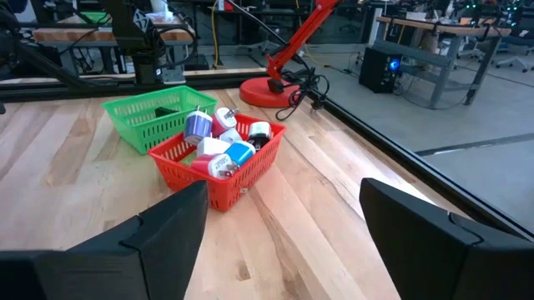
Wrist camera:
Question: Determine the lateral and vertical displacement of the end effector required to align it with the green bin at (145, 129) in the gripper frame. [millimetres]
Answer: Left 182 millimetres; down 53 millimetres

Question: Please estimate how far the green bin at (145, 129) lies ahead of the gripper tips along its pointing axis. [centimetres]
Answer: 27.2 centimetres

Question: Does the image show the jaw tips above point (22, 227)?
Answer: Yes

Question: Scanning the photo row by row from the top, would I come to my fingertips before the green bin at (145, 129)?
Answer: No

